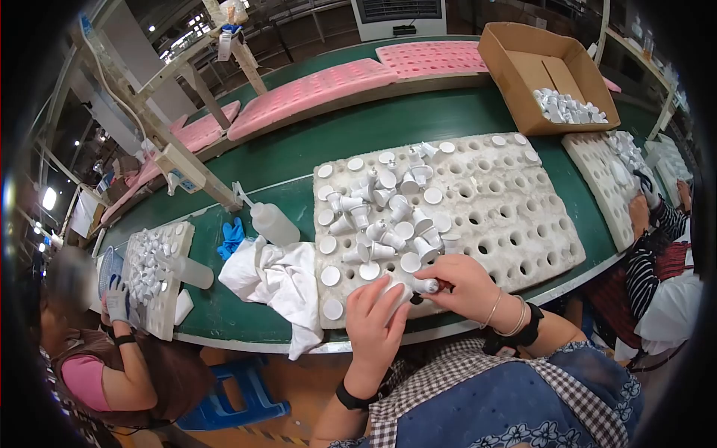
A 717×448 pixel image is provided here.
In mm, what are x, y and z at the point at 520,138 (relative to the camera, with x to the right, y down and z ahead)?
(405, -212, 439)

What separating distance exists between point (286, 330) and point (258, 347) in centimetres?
8.4

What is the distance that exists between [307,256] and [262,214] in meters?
0.119

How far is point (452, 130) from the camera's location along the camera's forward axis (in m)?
0.595

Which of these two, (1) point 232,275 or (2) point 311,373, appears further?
(2) point 311,373

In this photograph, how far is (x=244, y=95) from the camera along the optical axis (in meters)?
0.920

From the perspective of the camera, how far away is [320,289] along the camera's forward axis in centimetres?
39.4

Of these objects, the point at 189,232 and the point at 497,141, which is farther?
the point at 189,232

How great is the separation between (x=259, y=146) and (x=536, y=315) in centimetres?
83.8

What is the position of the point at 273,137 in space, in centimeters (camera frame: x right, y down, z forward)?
(-28.5, -28.7, 69.4)

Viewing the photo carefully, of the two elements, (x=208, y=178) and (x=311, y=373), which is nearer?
(x=208, y=178)

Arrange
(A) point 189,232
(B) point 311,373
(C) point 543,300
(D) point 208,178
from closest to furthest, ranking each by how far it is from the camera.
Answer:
(C) point 543,300
(D) point 208,178
(A) point 189,232
(B) point 311,373

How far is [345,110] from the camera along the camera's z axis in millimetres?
690

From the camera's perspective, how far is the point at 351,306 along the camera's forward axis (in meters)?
0.306

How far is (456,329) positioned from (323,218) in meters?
0.329

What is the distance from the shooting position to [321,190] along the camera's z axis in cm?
48.3

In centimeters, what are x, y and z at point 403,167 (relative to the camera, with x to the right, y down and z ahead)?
(9.4, -11.8, 46.6)

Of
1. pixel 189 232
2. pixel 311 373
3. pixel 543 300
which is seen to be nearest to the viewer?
pixel 543 300

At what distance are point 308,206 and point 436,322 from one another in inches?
14.59

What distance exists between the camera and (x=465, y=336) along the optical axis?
1.305 ft

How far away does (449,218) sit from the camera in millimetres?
391

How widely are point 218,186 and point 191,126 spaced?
2.211 ft

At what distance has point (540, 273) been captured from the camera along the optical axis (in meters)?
0.310
